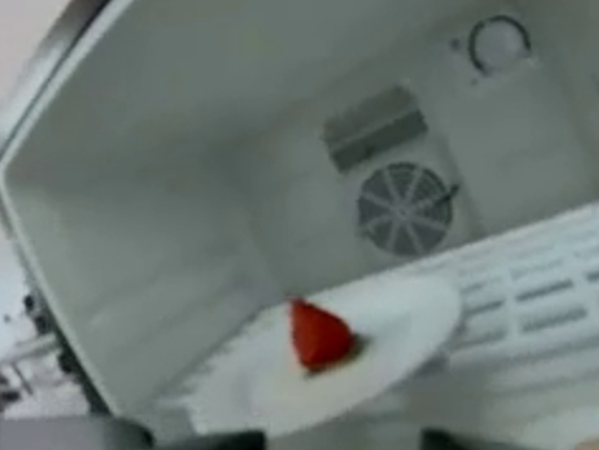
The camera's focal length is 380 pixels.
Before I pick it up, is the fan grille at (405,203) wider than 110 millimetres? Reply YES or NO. NO
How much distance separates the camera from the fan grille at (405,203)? approximately 317 millimetres
